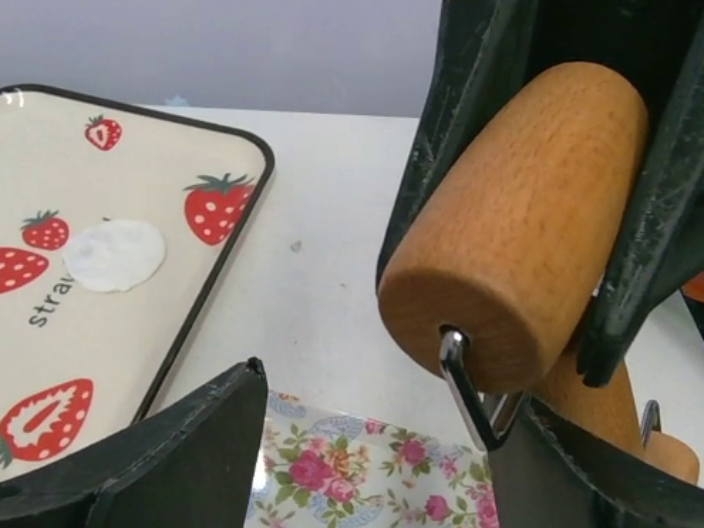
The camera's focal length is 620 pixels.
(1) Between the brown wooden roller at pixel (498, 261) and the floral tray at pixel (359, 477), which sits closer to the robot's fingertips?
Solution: the brown wooden roller
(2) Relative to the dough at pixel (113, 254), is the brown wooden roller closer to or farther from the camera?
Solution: closer
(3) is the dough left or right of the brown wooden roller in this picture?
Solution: left
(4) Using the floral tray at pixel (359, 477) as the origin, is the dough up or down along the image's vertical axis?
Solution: up
